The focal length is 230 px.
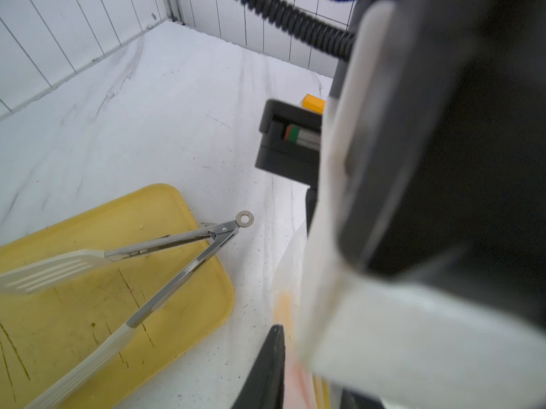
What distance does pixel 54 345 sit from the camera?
266 mm

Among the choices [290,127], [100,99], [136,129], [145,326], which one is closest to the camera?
[290,127]

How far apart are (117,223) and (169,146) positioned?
14.6 centimetres

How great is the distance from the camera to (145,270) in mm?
309

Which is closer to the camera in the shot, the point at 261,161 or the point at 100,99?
the point at 261,161

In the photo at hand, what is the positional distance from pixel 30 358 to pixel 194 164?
0.273 metres

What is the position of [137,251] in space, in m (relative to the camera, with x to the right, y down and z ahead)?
(-0.157, 0.052, 0.295)

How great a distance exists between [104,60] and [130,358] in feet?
1.771

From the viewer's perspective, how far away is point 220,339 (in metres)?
0.275

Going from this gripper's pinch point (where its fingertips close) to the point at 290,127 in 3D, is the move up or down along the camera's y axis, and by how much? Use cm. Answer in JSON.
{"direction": "up", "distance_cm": 8.4}

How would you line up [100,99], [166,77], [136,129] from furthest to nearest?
[166,77] → [100,99] → [136,129]

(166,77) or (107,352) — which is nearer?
(107,352)

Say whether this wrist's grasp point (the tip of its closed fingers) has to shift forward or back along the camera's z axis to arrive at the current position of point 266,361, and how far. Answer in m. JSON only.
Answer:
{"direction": "back", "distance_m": 0.020}

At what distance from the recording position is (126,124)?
0.438 metres

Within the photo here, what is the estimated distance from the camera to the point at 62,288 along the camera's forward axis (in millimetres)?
295

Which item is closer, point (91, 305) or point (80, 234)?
point (91, 305)

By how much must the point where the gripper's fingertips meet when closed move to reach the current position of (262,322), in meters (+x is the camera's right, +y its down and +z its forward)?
(-0.022, 0.085, 0.191)

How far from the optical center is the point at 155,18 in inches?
25.10

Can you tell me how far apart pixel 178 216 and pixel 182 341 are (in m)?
0.152

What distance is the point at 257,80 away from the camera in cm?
54.0

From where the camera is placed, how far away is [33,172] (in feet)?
1.233

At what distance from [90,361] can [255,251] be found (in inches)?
7.34

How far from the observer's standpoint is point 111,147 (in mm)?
409

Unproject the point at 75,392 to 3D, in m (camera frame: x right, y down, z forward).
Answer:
(-0.187, 0.170, 0.247)

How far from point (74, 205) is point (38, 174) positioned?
3.07 inches

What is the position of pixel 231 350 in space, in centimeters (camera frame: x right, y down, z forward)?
(-4.5, 15.6, 27.0)

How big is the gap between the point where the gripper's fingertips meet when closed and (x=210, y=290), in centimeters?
23.0
